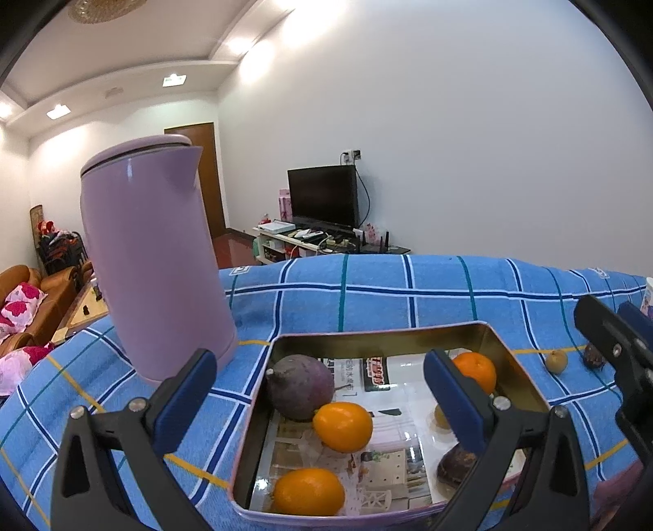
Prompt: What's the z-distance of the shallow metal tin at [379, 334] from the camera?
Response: 8.0 in

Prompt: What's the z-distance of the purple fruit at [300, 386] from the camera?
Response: 6.1 in

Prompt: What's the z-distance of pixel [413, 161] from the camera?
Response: 50.8 in

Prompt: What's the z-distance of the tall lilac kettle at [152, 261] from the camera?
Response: 6.5 in

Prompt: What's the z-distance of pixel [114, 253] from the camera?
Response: 5.8 in

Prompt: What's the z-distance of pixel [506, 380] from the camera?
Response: 5.9 in

